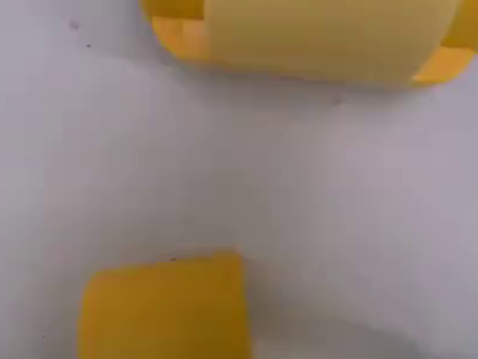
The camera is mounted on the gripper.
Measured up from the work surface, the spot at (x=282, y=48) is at 2.5 cm.
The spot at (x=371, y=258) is 0.0 cm above the work surface.
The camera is 9.8 cm above the work surface.
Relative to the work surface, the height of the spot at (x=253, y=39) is 2.6 cm.
